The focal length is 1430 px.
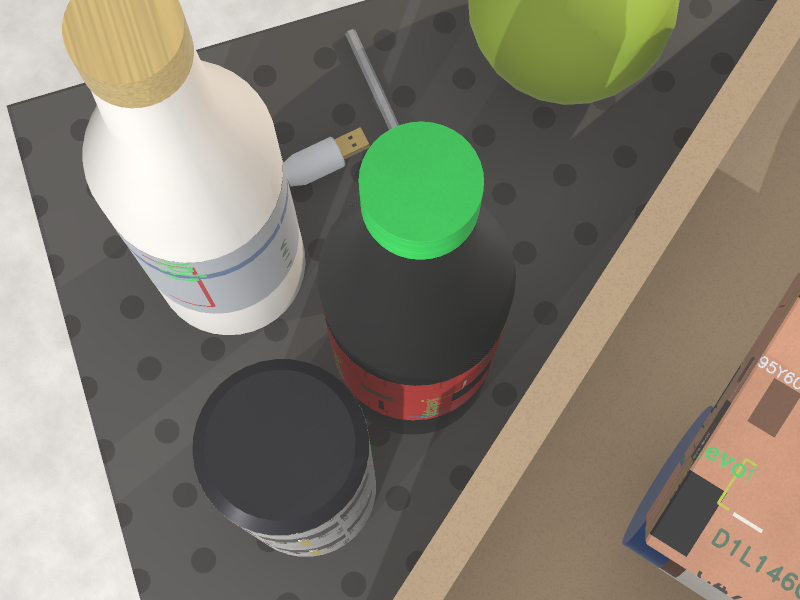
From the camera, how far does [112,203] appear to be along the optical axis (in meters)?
0.429

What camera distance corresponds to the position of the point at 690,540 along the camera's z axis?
43.1cm

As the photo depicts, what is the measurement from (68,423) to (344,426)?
1054 millimetres

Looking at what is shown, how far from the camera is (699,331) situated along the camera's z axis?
56.7 cm

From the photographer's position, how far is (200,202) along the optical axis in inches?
16.56

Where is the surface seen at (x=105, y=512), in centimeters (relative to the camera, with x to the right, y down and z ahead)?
(-28.9, 20.9, 140.9)

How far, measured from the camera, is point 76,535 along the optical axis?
1.404m

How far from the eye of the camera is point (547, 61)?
1.757 ft

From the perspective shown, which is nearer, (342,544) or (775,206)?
(342,544)

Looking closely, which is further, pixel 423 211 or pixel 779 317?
pixel 779 317

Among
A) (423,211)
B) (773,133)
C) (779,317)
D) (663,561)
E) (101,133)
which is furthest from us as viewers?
(773,133)

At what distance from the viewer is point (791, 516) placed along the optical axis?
42.7 centimetres

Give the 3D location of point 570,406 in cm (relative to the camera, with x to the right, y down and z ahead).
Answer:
(6.7, 4.2, 56.0)

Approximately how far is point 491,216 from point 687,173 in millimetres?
61

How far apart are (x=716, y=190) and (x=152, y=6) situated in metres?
0.297

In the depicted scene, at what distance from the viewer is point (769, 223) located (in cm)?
57.7

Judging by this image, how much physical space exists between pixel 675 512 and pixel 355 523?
0.123 metres

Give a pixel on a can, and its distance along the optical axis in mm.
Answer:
(287, 456), 425 mm
